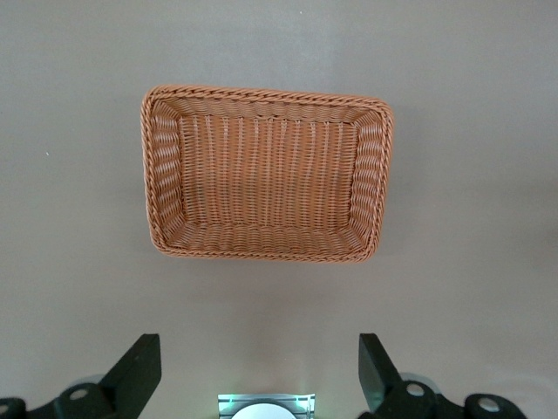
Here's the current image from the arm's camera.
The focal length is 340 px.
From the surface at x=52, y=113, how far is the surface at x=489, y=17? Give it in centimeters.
65.7 cm
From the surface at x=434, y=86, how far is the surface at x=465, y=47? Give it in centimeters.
6.8 cm
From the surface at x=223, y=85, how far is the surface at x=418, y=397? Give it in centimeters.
48.5 cm
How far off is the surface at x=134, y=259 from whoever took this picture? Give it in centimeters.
57.1 cm
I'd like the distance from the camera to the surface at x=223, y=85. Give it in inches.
19.7 in
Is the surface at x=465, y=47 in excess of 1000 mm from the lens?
nope
